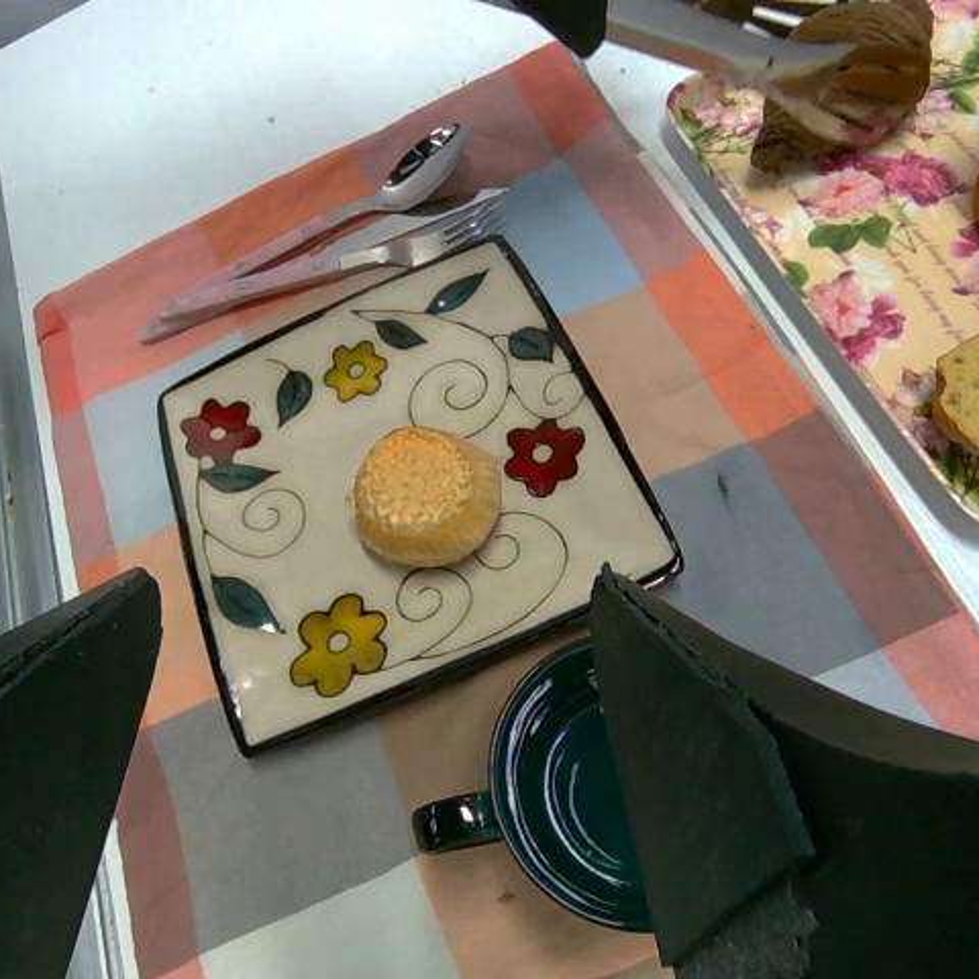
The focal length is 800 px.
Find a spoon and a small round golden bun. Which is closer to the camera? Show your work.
Spoon: at (419, 164), depth ≈ 46.0 cm
Small round golden bun: at (425, 496), depth ≈ 34.2 cm
Compare the depths: 34.2 < 46.0
Closer: small round golden bun
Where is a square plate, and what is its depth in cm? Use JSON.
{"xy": [266, 408], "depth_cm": 43.0}
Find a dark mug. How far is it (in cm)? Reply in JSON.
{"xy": [570, 818], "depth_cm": 26.0}
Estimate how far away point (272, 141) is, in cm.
53.3
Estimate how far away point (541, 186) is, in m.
0.449
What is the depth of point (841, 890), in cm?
6.7
